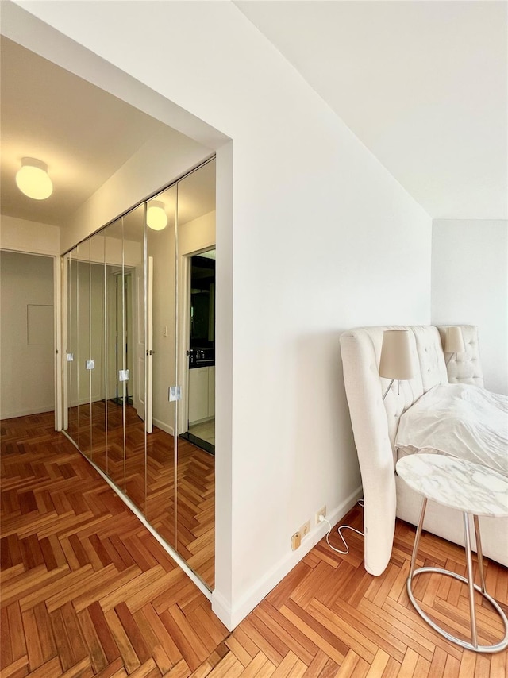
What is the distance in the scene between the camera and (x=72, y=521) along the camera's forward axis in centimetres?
195

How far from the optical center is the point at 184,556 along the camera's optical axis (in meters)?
1.60

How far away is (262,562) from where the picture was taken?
137 cm

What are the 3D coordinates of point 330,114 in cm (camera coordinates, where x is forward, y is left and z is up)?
(171, -46, 133)

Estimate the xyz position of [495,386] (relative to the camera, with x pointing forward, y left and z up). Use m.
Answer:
(3.34, -2.81, -0.55)

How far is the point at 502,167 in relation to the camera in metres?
2.30

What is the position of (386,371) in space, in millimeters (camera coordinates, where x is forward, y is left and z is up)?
(1552, -714, -174)

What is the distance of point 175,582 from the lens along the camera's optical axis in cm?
147

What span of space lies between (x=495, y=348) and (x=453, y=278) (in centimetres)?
94

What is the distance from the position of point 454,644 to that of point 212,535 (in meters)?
1.09

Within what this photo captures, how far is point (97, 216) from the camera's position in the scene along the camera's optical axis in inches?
99.9

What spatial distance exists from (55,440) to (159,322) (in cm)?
254

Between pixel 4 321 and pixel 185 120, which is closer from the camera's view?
pixel 185 120

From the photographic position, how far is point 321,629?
1237 millimetres

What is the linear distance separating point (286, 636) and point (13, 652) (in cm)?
109

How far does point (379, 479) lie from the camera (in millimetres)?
1502

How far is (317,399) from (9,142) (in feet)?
8.67

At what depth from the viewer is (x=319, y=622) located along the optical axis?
4.15 ft

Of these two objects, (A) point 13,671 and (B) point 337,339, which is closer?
(A) point 13,671

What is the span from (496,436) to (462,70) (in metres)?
1.92

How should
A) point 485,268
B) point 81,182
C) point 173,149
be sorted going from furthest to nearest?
point 485,268, point 81,182, point 173,149

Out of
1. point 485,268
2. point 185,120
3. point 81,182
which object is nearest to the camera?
point 185,120

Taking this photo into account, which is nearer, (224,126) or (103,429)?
(224,126)
